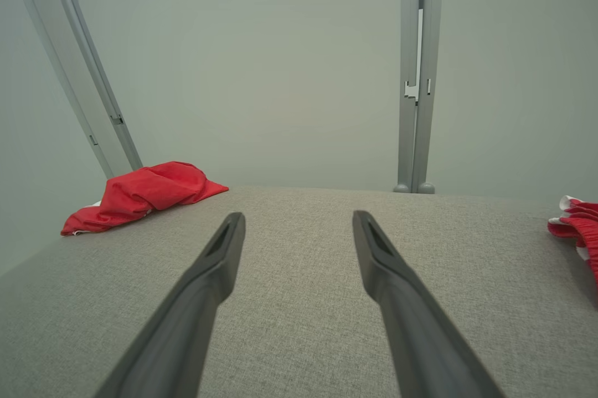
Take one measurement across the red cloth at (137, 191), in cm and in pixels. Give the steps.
Actual size ≈ 7.3 cm
Opposite edges: (132, 172), (145, 214)
Size in the image = √((145 - 132)² + (214 - 172)²) = 44 px
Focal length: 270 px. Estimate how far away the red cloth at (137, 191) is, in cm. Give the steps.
Distance = focal length × actual size / size in the image = 270 × 7.3 / 44 = 44.8 cm
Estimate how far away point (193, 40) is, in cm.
67.7
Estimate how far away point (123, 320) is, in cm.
26.5
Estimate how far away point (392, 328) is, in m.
0.070
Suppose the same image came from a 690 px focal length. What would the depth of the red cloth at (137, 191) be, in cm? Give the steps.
Distance = focal length × actual size / size in the image = 690 × 7.3 / 44 = 114.5 cm
